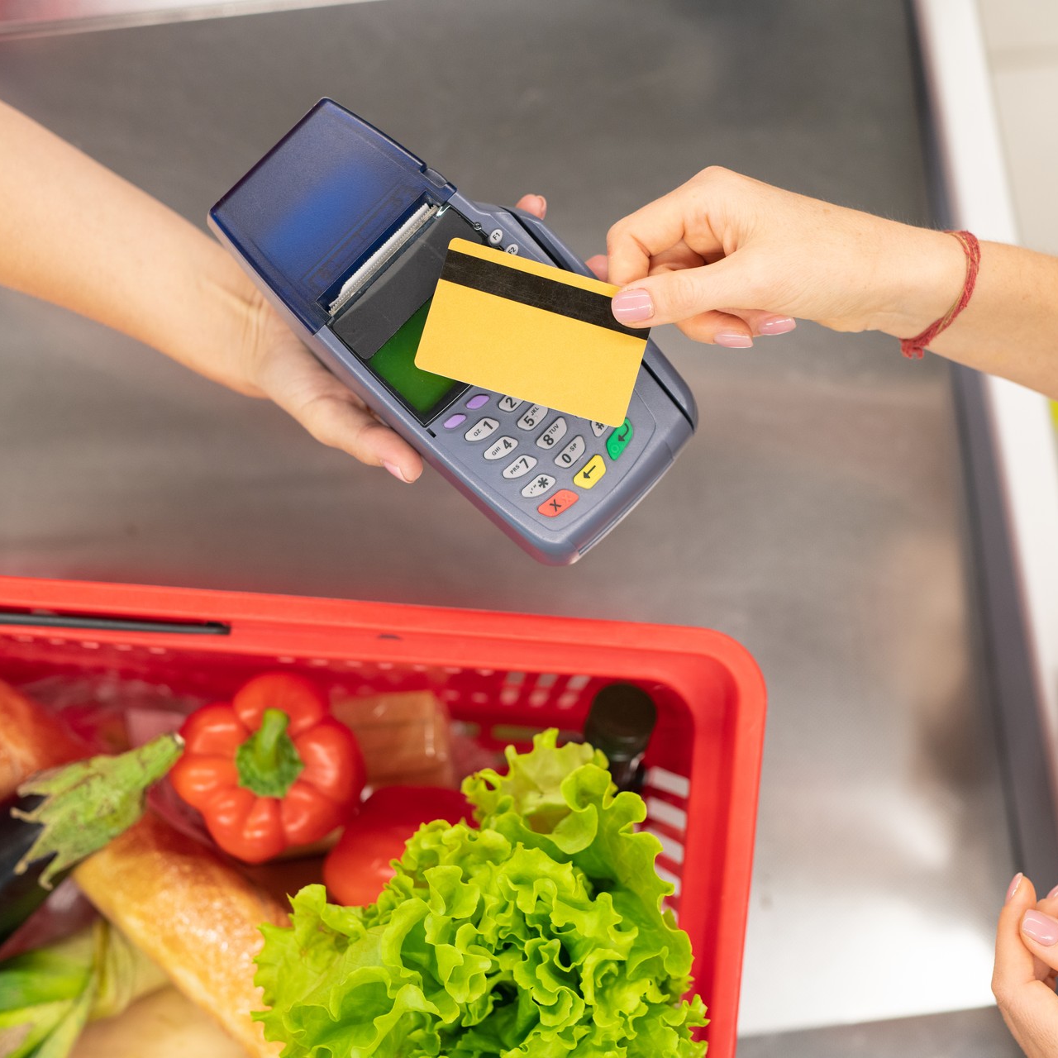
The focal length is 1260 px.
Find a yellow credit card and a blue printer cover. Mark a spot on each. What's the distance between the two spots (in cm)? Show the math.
Yellow credit card: at (531, 333), depth ≈ 48.6 cm
Blue printer cover: at (322, 207), depth ≈ 52.4 cm
Gap in the image plane ≈ 10.5 cm
Depth gap = 52.4 - 48.6 = 3.8 cm
Distance = sqrt(gap in the image plane^2 + depth gap^2) = sqrt(10.5^2 + 3.8^2) = 11.2 cm
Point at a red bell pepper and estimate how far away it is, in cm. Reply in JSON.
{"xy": [270, 768], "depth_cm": 58.2}
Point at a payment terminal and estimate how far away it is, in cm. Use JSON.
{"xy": [372, 324], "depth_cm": 51.5}
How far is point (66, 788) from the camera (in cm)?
55.2
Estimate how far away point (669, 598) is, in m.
0.678
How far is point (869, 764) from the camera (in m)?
0.660
